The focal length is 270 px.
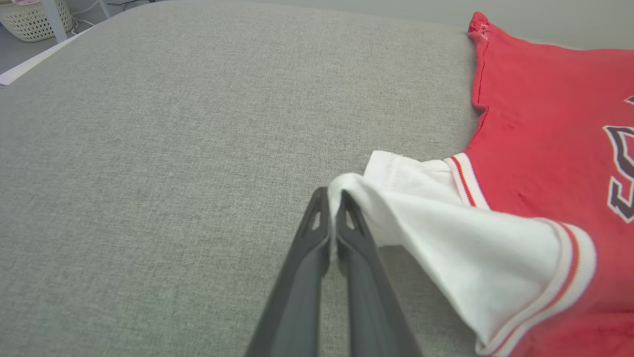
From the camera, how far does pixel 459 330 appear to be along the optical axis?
12.7cm

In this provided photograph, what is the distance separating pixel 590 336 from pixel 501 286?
62 millimetres

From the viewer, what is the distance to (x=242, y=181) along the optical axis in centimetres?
16.8

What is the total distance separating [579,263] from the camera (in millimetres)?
97

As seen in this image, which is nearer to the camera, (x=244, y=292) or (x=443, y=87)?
(x=244, y=292)

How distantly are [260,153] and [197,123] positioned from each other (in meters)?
0.056

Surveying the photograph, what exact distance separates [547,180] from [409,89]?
0.122 metres

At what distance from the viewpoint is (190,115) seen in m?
0.201

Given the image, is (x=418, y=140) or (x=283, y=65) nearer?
(x=418, y=140)

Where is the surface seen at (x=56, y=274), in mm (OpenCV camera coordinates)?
(-132, 49, 133)

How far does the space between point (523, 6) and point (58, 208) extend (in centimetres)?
75.3

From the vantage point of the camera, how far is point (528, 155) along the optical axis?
0.186 meters

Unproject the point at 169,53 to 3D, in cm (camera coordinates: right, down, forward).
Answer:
(-14.2, -12.0, 25.8)

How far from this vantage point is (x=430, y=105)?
0.219 m

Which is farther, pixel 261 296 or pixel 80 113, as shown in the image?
pixel 80 113

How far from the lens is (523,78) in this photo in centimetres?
25.1

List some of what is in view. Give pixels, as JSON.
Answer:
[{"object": "white sleeve", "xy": [467, 247]}, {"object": "wicker basket", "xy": [26, 14]}]

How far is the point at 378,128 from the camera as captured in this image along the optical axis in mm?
200
